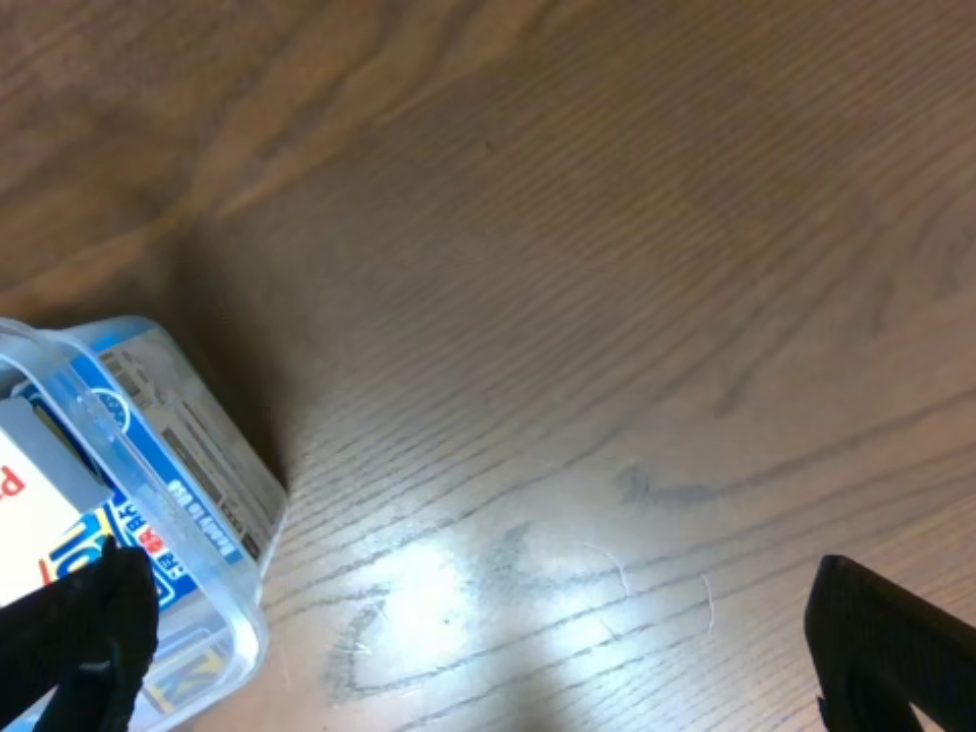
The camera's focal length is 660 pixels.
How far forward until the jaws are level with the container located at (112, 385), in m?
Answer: roughly 0.110 meters
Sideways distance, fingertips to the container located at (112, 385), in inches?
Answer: 4.5 inches to the left
